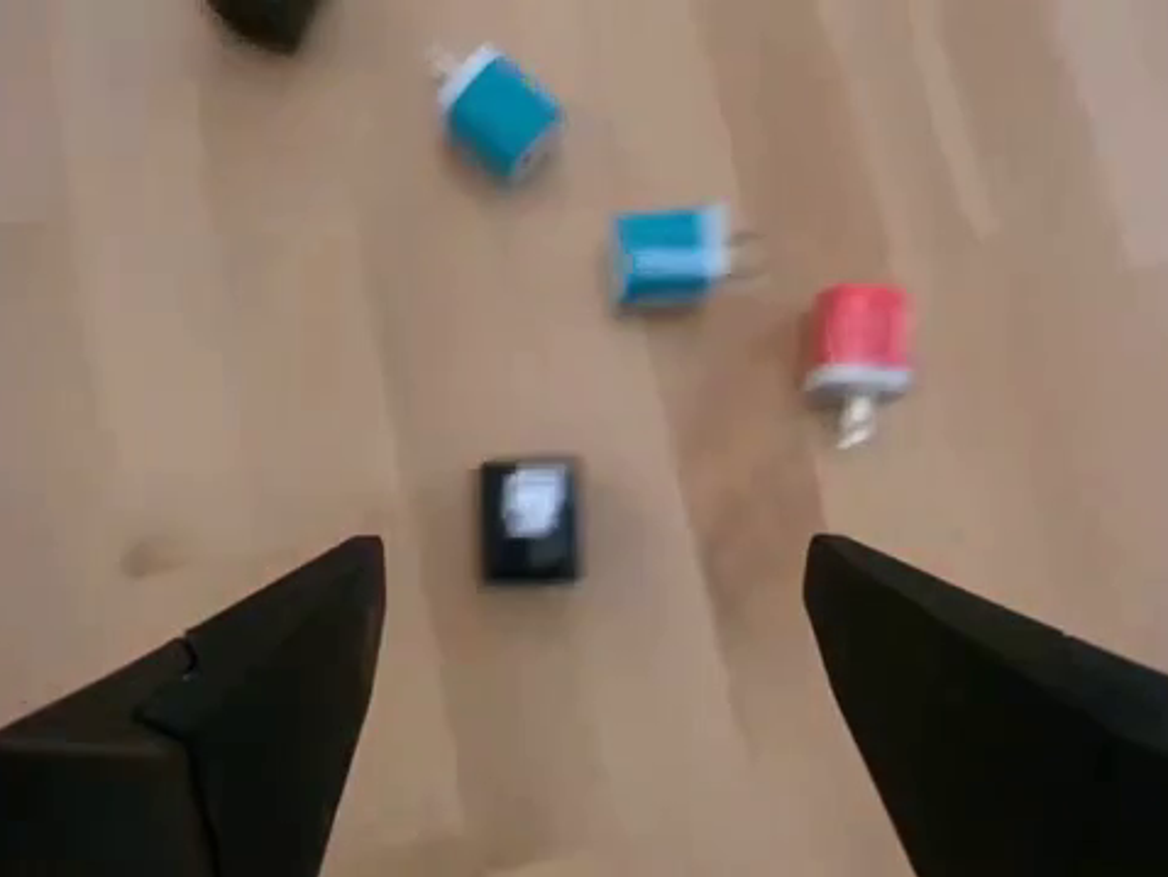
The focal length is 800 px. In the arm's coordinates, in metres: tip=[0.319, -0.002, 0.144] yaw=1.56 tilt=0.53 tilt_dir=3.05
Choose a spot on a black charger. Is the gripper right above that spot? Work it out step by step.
Black charger: at (533, 519)
Going straight down, the gripper lands at: (550, 569)
Gap right in the picture ≈ -0.004 m
Gap up in the picture ≈ 0.014 m
Picture right, in the arm's axes = (cos(yaw), sin(yaw)) = (cos(1.56), sin(1.56)) = (0.011, 1.000)
Picture up, in the arm's axes = (-sin(yaw), cos(yaw)) = (-1.000, 0.011)
Move = gap right * picture right + gap up * picture up = -0.004 * (0.011, 1.000) + 0.014 * (-1.000, 0.011) = (-0.014, -0.004) m
Target = tip + move = (0.319, -0.002) + (-0.014, -0.004) = (0.305, -0.006) m
Length of the move = sqrt((-0.014)^2 + (-0.004)^2) = 0.015 m
Lined up (within 0.02 m)? 0.015 < 0.02, so yes
